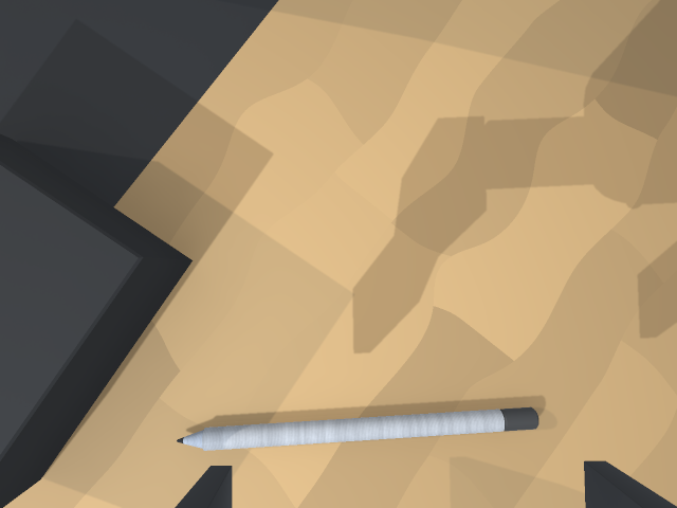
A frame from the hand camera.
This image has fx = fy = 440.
From pixel (495, 336), how far is the pen located at (363, 429) in metres? Format: JSON
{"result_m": 0.066}
Find the depth of the pen located at (363, 429). Measure in metres. Format: JSON
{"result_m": 0.171}
Camera distance of pixel (542, 492) in metres? Format: JSON
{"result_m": 0.181}
camera to pixel (527, 337) distance pls
Measure in metres. Format: JSON
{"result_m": 0.183}
Checking: how far is pixel (63, 162) from my camera right now in metres? Format: JSON
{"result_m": 0.179}
What is the depth value of pixel (183, 6) in metres? Format: JSON
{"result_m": 0.183}
